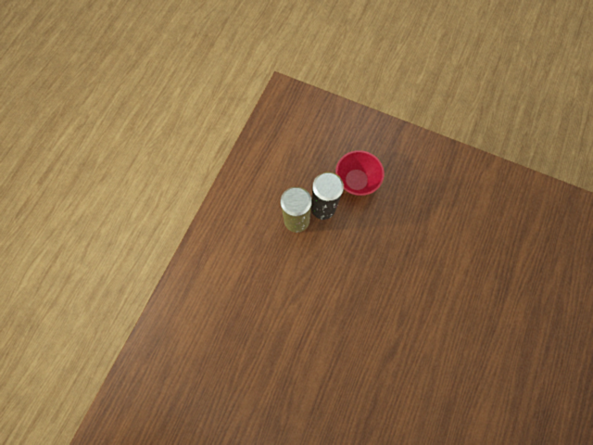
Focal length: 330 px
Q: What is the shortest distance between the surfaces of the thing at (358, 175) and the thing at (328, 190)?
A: 0.8 in
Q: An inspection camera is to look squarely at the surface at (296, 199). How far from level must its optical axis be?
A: 90°
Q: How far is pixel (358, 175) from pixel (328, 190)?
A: 6.7 in
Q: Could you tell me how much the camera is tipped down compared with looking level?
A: 75°
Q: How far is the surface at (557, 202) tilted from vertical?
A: 90°
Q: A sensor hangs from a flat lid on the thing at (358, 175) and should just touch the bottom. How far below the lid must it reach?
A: 1.5 in
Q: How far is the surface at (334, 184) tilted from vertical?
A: 90°
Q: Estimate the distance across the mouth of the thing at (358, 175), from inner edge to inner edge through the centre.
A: 3.6 in
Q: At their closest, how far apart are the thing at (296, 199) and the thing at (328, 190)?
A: 0.4 in
